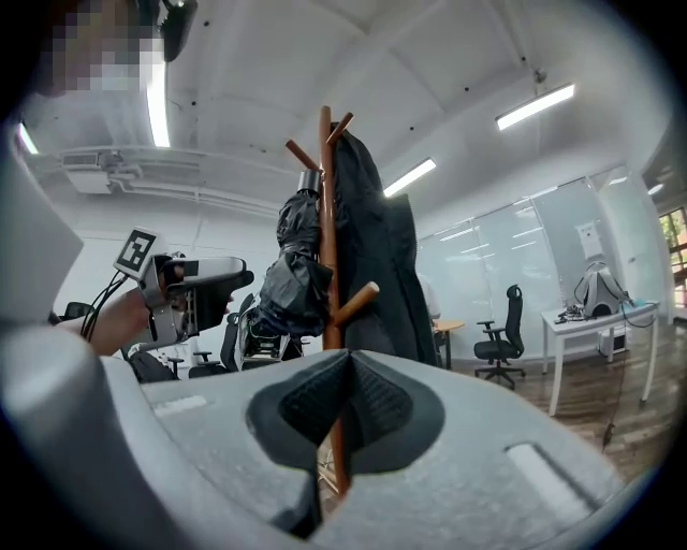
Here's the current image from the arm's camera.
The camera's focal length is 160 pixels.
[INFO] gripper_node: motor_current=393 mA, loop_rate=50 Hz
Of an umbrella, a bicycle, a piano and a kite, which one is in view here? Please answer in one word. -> Umbrella
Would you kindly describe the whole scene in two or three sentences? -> The view is a wide, round fisheye image of a bright room with a white ceiling, strip lights and a wood-look floor. In the middle, a wooden coat stand holds a dark umbrella and a long dark garment, with pale gripper jaws in the foreground and a second gripper device with a black-and-white marker on the left. Office chairs, a white table with a bag on it and glossy panels are in the background.
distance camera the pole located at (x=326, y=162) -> 0.32 metres
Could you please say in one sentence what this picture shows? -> A fisheye view past a gripper's jaws shows a wooden coat stand with a folded black umbrella and a dark garment hanging on it, in an office-like room.
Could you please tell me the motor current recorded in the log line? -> 393 mA
